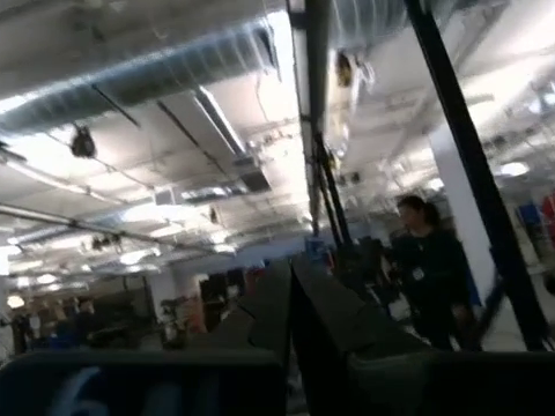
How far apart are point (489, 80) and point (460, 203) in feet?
4.231

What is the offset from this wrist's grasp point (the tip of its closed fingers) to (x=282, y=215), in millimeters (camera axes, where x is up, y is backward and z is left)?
(-91, -5415, -65)

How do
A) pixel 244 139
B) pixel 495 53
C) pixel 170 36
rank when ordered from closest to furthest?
pixel 170 36
pixel 495 53
pixel 244 139

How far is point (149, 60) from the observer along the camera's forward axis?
2.270 m

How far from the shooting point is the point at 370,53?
2980 mm

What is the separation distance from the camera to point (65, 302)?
483.6 centimetres

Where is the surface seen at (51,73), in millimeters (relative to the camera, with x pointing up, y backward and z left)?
(834, -2236, 1398)

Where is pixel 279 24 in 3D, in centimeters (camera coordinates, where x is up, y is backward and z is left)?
(108.4, -222.0, -0.8)

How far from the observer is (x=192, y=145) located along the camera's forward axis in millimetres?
4017

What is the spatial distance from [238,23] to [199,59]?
358 mm

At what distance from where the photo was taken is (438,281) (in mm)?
1750

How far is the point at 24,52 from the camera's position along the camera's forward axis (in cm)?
214.4

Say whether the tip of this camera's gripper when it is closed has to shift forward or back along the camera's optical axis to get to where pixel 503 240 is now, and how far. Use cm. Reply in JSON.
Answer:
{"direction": "forward", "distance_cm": 62.3}

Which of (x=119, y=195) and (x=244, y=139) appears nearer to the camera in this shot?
(x=244, y=139)

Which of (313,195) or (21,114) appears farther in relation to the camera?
(313,195)

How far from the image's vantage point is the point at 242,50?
92.64 inches

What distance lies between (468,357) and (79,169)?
4.413m

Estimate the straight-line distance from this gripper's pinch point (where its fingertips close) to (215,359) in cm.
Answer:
7.6

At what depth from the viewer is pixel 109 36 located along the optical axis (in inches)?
86.30

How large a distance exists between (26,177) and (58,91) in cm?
189.4

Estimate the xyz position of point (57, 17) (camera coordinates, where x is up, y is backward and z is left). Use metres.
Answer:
(1.044, -1.984, 1.209)

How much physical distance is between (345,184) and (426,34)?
171.55 inches

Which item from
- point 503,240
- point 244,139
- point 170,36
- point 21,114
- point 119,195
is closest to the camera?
point 503,240

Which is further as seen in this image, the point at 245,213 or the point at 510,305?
the point at 245,213

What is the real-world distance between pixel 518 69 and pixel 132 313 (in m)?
5.186

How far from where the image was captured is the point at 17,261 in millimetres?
4857

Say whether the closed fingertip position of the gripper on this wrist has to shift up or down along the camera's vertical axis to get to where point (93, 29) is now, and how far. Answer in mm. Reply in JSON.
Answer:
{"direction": "up", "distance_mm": 1059}
